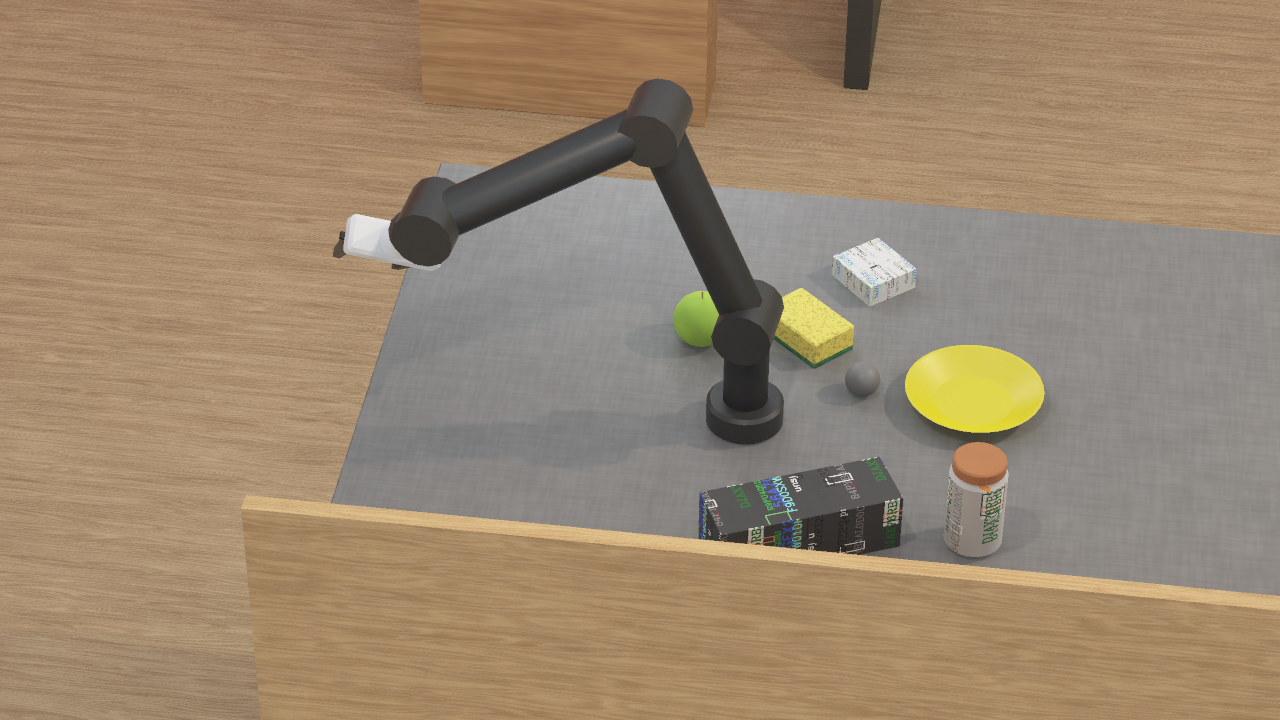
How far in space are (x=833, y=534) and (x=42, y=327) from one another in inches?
81.32

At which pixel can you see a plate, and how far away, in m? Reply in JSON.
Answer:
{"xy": [974, 388], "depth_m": 3.666}

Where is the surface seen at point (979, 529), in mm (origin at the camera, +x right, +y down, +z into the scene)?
(358, 179, 3417)

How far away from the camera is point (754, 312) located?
349.9 cm

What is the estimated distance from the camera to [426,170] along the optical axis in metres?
5.463

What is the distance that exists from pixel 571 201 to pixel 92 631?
1.098 meters

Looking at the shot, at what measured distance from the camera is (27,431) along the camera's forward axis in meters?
4.922

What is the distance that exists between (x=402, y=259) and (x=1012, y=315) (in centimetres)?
74.5

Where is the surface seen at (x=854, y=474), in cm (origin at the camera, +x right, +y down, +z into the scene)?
(22.8, 12.2, 344.9)

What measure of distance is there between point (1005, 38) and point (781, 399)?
2.332m

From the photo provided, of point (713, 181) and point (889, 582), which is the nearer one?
point (889, 582)

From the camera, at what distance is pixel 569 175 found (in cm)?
338.1

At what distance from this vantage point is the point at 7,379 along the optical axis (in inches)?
197.60

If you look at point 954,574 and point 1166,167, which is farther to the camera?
point 1166,167

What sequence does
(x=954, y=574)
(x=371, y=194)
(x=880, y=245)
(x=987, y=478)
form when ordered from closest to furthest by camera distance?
(x=954, y=574)
(x=987, y=478)
(x=880, y=245)
(x=371, y=194)

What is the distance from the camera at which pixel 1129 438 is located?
11.830 ft

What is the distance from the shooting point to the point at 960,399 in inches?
143.74

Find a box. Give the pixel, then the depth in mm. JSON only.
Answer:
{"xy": [809, 510], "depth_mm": 3403}

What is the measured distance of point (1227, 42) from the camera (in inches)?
227.92
